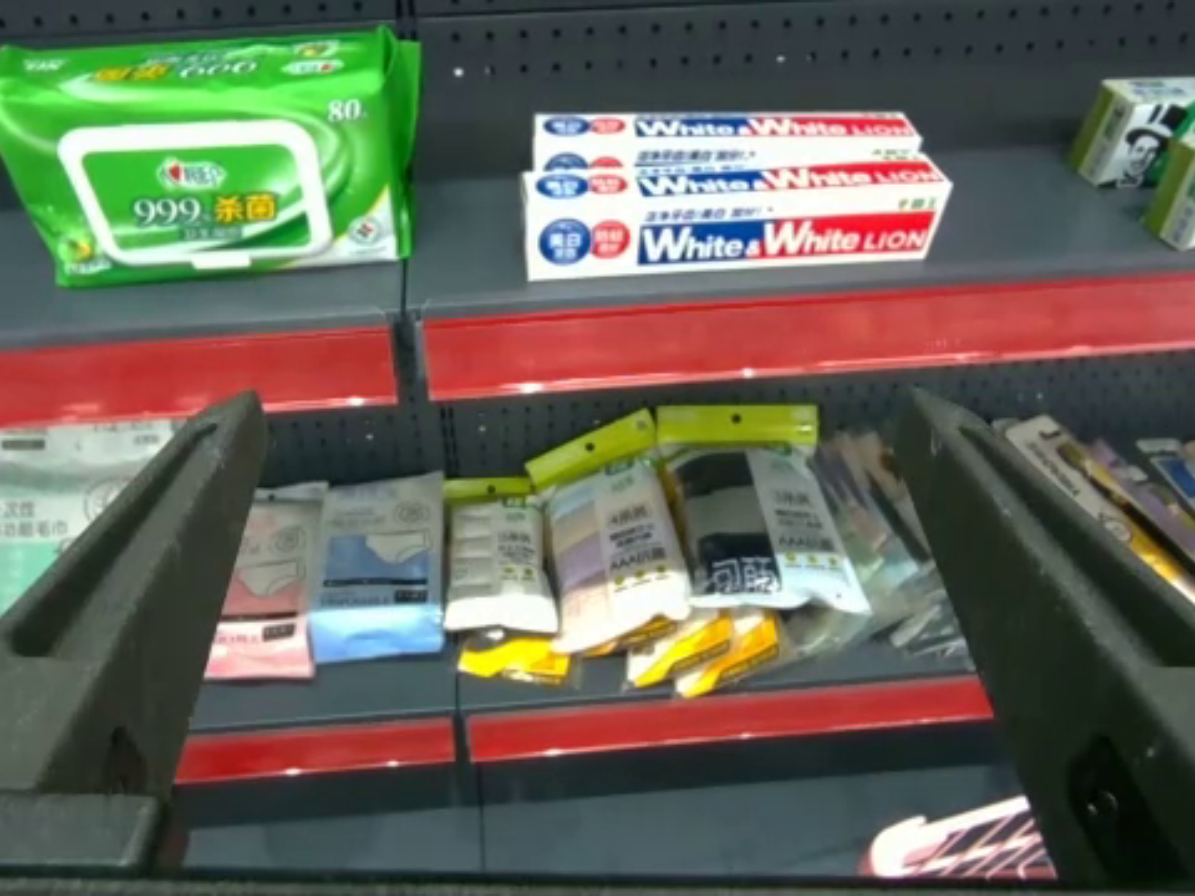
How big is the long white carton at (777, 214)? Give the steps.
Actual size ≈ 20.0 cm
Edges: (527, 226), (945, 207)
Size in pixels = sqrt((945 - 527)^2 + (226 - 207)^2) = 418 px
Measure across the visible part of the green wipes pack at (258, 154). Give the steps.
Actual size ≈ 18.1 cm
Edges: (9, 168), (412, 147)
Size in pixels = sqrt((412 - 9)^2 + (168 - 147)^2) = 404 px
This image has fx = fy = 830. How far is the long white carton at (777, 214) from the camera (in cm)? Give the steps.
Depth = focal length * actual size / size in pixels = 830 * 20.0 / 418 = 39.7 cm
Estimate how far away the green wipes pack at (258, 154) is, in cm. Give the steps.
Depth = focal length * actual size / size in pixels = 830 * 18.1 / 404 = 37.2 cm
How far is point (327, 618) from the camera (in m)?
0.695
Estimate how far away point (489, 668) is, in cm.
69.7
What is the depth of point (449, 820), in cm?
94.5
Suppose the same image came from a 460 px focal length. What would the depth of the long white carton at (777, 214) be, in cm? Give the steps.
Depth = focal length * actual size / size in pixels = 460 * 20.0 / 418 = 22.0 cm
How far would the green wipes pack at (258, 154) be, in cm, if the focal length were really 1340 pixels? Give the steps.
Depth = focal length * actual size / size in pixels = 1340 * 18.1 / 404 = 60.0 cm
